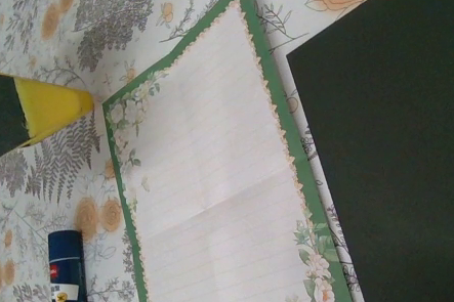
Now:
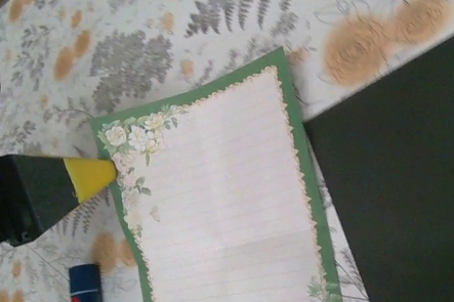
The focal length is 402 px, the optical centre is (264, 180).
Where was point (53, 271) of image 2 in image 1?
[40, 240]
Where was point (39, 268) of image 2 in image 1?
[28, 237]
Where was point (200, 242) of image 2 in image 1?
[178, 203]
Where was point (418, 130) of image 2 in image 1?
[421, 56]
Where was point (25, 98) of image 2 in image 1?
[16, 62]
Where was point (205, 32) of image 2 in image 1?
out of view
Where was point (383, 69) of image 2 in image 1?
out of view
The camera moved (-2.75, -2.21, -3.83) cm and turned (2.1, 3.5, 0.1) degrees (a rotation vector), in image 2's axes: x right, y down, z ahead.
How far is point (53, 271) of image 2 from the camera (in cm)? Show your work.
Match in image 1: (40, 240)
Lens distortion: small
Without the rotation = (40, 240) rotated by (-2.1, -3.5, -0.1) degrees = (5, 258)
Shift in x = 5 - 53 = -48 px
Pixels from centre = 5 - 264 = -259 px
Depth = (focal length * move right - pixels from centre * move ahead) / shift = (402 * (-2.75) - (-259) * (-3.83)) / (-48) = (-1105.5 - 991.97) / (-48) = -2097.47 / (-48) = 43.7 cm
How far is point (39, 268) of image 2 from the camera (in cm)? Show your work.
Match in image 1: (28, 237)
Lens distortion: small
Without the rotation = (28, 237) rotated by (-2.1, -3.5, -0.1) degrees = (-8, 255)
Shift in x = -8 - 39 = -47 px
Pixels from centre = -8 - 264 = -272 px
Depth = (focal length * move right - pixels from centre * move ahead) / shift = (402 * (-2.75) - (-272) * (-3.83)) / (-47) = (-1105.5 - 1041.76) / (-47) = -2147.26 / (-47) = 45.7 cm
